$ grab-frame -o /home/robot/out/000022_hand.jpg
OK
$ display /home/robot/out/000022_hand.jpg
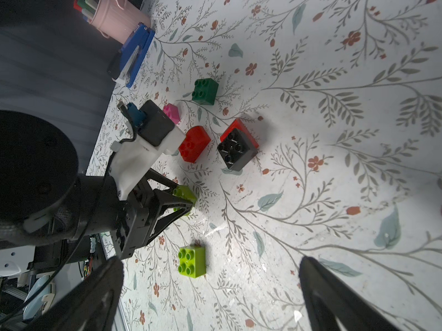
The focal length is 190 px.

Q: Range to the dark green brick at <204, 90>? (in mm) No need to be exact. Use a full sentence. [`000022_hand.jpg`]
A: The distance from the camera to the dark green brick at <204, 90> is 273 millimetres.
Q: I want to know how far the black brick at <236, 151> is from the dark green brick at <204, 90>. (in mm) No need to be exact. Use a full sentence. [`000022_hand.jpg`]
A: The distance separating the black brick at <236, 151> and the dark green brick at <204, 90> is roughly 122 millimetres.
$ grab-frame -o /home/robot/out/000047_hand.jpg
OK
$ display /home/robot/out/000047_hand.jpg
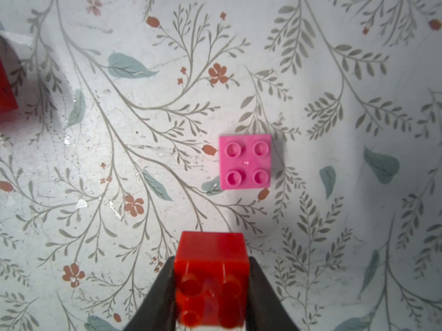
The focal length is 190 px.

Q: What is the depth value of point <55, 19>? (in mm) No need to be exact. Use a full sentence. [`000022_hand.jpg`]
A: The depth of point <55, 19> is 461 millimetres.
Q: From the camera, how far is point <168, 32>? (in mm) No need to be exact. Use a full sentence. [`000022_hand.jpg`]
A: The distance from the camera to point <168, 32> is 406 millimetres.
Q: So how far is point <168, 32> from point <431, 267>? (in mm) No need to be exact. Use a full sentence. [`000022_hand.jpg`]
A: The distance separating point <168, 32> and point <431, 267> is roughly 508 millimetres.
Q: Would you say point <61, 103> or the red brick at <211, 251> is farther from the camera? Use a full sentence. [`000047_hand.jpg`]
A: From the camera's viewpoint, the farther of point <61, 103> and the red brick at <211, 251> is point <61, 103>.
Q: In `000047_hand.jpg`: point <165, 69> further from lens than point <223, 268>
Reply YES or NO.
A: YES
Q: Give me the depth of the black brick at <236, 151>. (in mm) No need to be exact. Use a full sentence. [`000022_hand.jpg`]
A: From where the picture was taken, the black brick at <236, 151> is about 200 millimetres away.
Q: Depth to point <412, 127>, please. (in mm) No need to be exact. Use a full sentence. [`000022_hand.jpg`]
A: Measured from the camera, point <412, 127> is 147 millimetres away.
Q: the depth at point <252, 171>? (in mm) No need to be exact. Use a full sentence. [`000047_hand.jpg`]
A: Looking through the camera, point <252, 171> is about 117 millimetres away.
